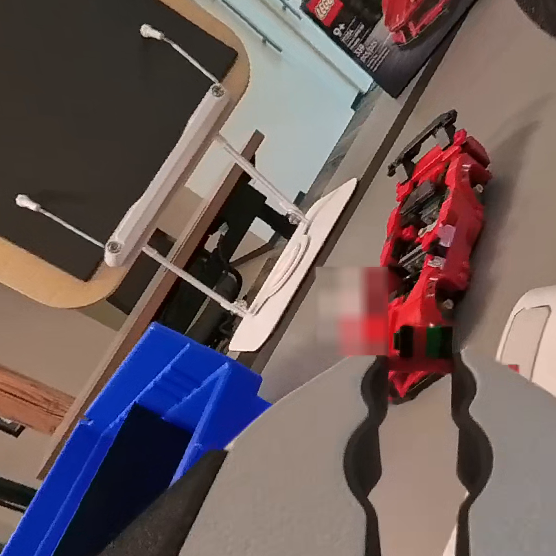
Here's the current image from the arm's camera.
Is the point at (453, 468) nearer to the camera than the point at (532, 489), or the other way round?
the point at (532, 489)
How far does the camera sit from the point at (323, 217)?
675 millimetres
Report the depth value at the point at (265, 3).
5271 millimetres
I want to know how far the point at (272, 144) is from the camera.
5191 millimetres
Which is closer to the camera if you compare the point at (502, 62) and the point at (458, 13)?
the point at (502, 62)
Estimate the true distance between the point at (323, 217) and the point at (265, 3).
5050 millimetres
